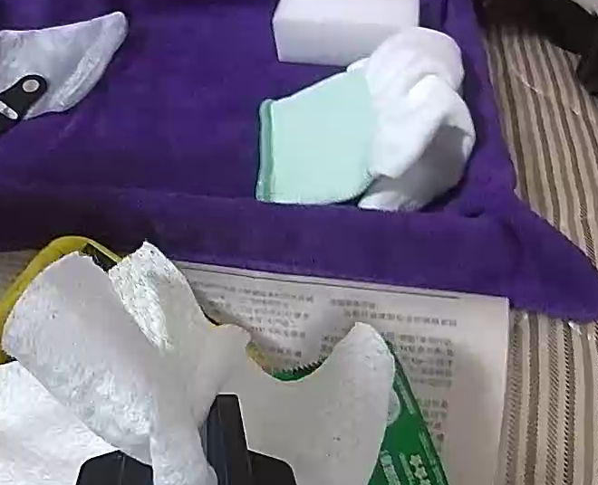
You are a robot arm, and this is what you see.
Find a purple towel. Give the pixel, then the depth in m.
[175, 125], 0.285 metres
Point to the white sponge.
[342, 21]
Point to the green packet, then give the depth in m.
[415, 469], 0.177 metres
Depth order question: does the spot at pixel [305, 110] come after the spot at pixel [341, 259] going away from the camera?
Yes.
